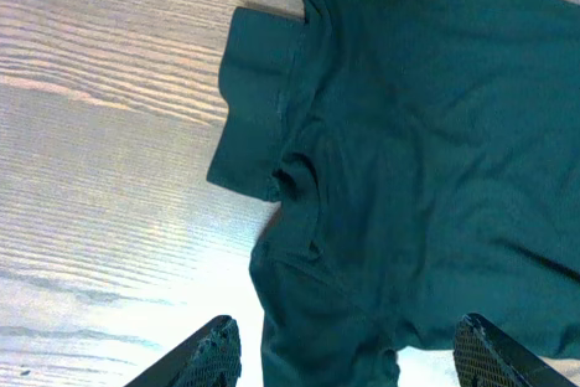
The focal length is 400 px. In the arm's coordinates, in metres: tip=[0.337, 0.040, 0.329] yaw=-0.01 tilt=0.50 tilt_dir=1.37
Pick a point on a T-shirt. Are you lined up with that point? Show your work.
T-shirt: pixel (481, 154)
Where the gripper would land: (313, 234)
Error right in the image ≈ 0.185 m
Error up in the image ≈ 0.090 m
Image right, in the arm's axes = (cos(yaw), sin(yaw)) = (cos(-0.01), sin(-0.01)) = (1.000, -0.010)
Image up, in the arm's axes = (-sin(yaw), cos(yaw)) = (0.010, 1.000)
Move = error right * image right + error up * image up = 0.185 * (1.000, -0.010) + 0.090 * (0.010, 1.000) = (0.186, 0.088) m
New position = tip + move = (0.337, 0.040) + (0.186, 0.088) = (0.523, 0.128) m
Length of the move = sqrt(0.186^2 + 0.088^2) = 0.206 m
Lined up (within 0.02 m)? 0.206 >= 0.02, so no
